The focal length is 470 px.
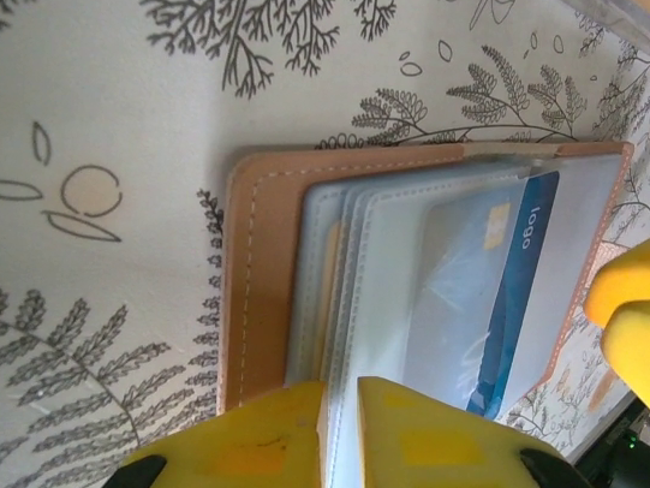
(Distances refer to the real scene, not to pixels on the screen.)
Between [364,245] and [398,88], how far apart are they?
0.103 ft

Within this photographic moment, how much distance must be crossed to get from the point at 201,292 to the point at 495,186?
0.241ft

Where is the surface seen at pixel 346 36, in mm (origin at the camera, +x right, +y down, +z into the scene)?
(4, -35, 78)

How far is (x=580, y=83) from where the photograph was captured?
5.41 inches

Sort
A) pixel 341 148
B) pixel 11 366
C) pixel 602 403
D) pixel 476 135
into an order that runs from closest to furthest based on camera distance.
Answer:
pixel 11 366 < pixel 341 148 < pixel 476 135 < pixel 602 403

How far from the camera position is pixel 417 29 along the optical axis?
8.8 cm

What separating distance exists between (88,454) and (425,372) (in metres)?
0.077

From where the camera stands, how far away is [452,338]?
0.121 metres

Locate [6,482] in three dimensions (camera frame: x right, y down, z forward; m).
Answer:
(-0.047, 0.035, 0.071)

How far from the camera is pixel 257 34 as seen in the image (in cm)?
6.8

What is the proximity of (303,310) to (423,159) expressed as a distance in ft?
0.137

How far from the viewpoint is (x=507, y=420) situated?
215 millimetres

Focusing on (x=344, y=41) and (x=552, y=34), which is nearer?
(x=344, y=41)

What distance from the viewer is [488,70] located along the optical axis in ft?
0.349

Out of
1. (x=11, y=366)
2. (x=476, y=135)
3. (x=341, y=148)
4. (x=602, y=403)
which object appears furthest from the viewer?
(x=602, y=403)

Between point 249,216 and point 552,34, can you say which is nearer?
point 249,216

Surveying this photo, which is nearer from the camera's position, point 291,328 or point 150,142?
point 150,142

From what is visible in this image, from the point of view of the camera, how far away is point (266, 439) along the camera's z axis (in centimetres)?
7.1

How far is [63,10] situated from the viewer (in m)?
0.053

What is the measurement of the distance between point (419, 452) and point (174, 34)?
70 mm

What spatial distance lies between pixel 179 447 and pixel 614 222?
210mm

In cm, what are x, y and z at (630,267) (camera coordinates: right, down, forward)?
(7.9, 0.6, 11.9)

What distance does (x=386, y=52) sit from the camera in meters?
0.085
